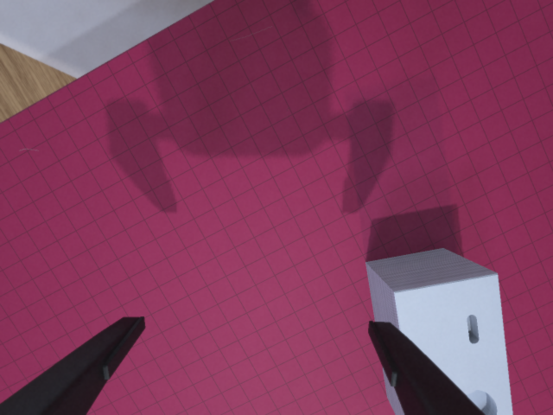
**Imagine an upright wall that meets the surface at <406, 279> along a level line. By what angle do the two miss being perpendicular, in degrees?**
90 deg

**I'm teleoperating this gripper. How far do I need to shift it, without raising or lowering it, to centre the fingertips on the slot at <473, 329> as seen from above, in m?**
0.104 metres

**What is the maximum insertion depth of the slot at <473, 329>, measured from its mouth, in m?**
0.006 metres

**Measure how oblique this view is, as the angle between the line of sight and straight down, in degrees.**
7 deg

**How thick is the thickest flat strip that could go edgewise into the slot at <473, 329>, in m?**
0.005 metres

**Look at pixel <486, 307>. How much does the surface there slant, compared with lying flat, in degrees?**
0 deg

